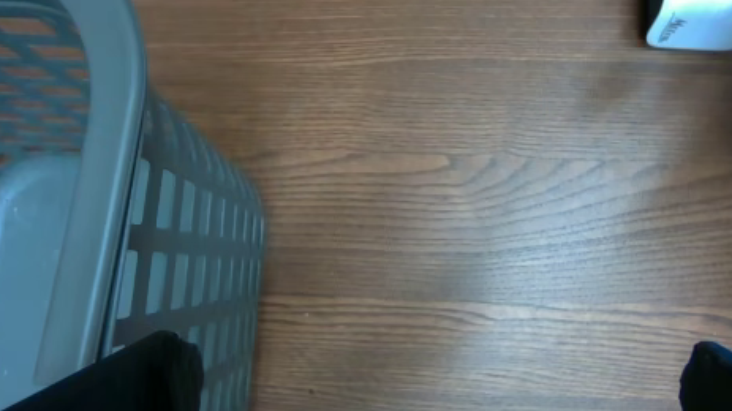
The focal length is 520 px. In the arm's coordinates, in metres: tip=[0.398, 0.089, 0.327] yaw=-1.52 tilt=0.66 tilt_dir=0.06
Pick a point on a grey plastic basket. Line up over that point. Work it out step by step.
Grey plastic basket: at (98, 226)
Spot straight below the gripper: (438, 304)
Gap right in the image: about -0.100 m
Gap up in the image: about 0.031 m
Image right, in the arm's axes = (cos(yaw), sin(yaw)) = (cos(-1.52), sin(-1.52)) = (0.051, -0.999)
Image up, in the arm's axes = (-sin(yaw), cos(yaw)) = (0.999, 0.051)
Move = gap right * image right + gap up * image up = -0.100 * (0.051, -0.999) + 0.031 * (0.999, 0.051) = (0.026, 0.101) m
New position = tip + move = (0.398, 0.089) + (0.026, 0.101) = (0.424, 0.190) m
Length of the move = sqrt(0.026^2 + 0.101^2) = 0.104 m
Lined up already (within 0.02 m)? 0.104 >= 0.02, so no
